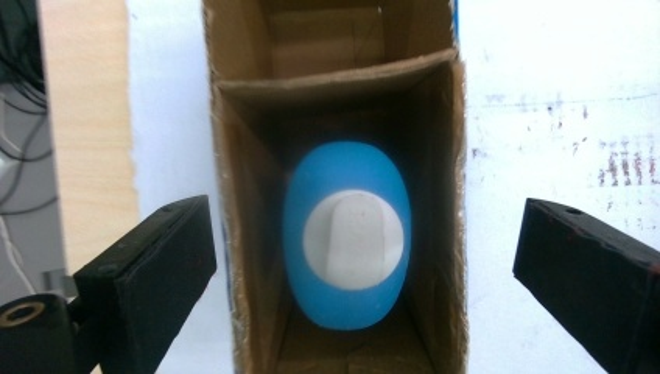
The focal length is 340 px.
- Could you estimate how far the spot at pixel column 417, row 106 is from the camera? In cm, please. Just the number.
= 18.1
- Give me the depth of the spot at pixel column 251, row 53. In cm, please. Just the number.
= 20.0
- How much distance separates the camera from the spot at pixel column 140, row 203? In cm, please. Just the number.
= 31.1
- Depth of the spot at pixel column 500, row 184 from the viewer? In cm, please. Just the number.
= 29.0
